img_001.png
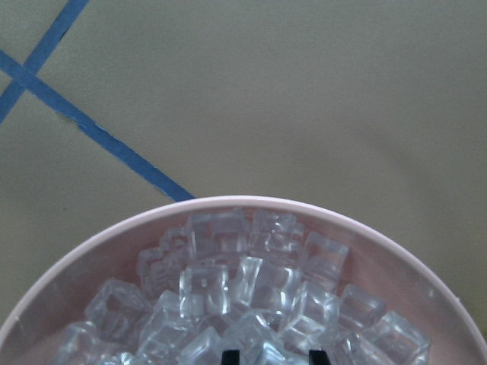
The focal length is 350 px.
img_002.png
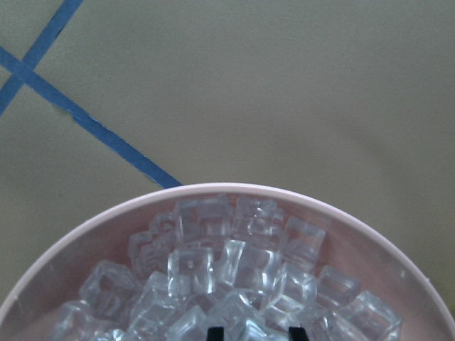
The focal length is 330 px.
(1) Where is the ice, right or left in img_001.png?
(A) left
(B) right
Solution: A
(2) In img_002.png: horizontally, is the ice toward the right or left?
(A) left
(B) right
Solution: A
